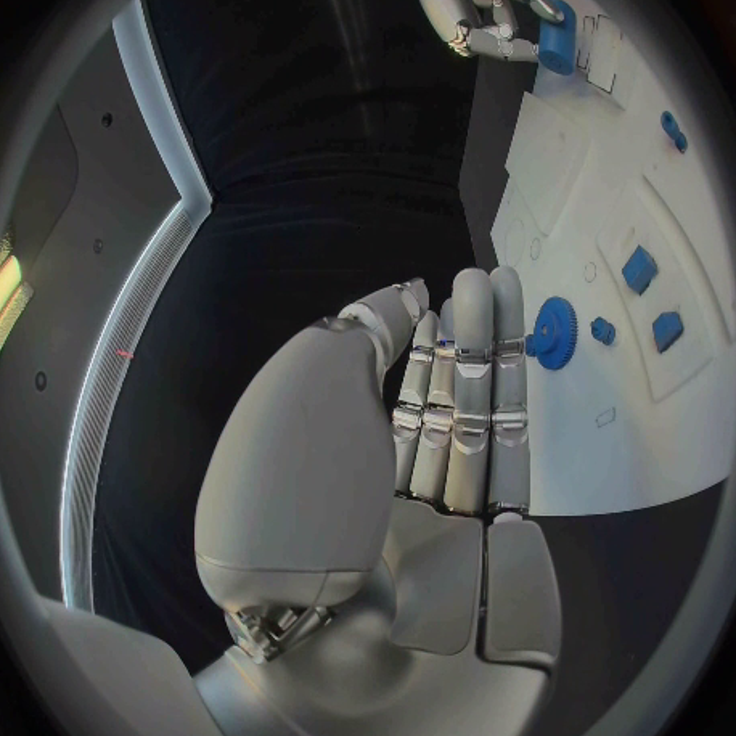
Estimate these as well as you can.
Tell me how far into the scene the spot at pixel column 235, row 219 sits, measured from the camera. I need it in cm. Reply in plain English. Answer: The camera sees the spot at pixel column 235, row 219 at a depth of 112.3 centimeters.
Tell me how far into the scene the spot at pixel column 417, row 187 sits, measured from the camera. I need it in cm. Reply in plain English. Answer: The camera sees the spot at pixel column 417, row 187 at a depth of 99.1 centimeters.
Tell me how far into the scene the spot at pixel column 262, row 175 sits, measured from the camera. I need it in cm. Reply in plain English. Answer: The camera sees the spot at pixel column 262, row 175 at a depth of 113.8 centimeters.
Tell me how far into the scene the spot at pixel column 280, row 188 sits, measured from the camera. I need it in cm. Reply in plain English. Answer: The camera sees the spot at pixel column 280, row 188 at a depth of 113.0 centimeters.
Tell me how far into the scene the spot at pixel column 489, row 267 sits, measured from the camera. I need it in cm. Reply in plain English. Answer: The camera sees the spot at pixel column 489, row 267 at a depth of 37.6 centimeters.
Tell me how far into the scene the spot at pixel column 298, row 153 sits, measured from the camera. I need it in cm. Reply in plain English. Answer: The camera sees the spot at pixel column 298, row 153 at a depth of 106.4 centimeters.
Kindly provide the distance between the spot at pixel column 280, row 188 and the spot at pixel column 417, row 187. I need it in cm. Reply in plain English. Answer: The direct distance between the spot at pixel column 280, row 188 and the spot at pixel column 417, row 187 works out to 83.8 centimeters.
